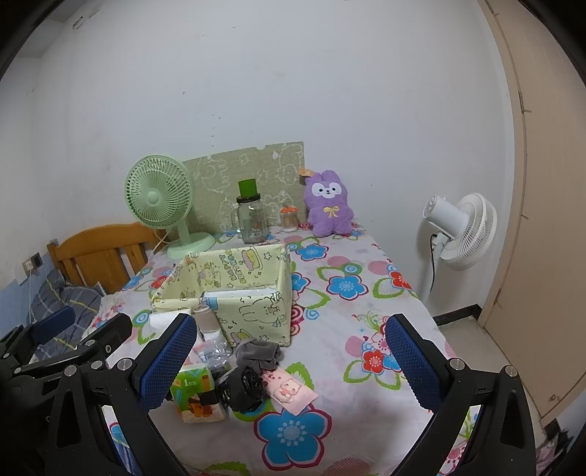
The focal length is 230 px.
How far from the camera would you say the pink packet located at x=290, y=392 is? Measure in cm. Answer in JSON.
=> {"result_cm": 23.1}
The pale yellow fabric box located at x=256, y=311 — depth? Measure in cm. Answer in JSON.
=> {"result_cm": 27.4}
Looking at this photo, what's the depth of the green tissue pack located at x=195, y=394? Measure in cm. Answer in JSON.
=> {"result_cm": 19.9}
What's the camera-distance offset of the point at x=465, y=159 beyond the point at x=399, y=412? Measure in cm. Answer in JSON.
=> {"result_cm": 50.0}
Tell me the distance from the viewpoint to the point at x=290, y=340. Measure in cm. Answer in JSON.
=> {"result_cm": 32.2}
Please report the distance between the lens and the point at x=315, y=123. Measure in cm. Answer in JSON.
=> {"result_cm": 65.4}
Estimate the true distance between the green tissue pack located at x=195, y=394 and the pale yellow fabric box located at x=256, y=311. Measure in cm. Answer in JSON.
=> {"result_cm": 12.9}
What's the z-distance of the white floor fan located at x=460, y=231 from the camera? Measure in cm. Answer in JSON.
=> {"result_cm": 60.3}
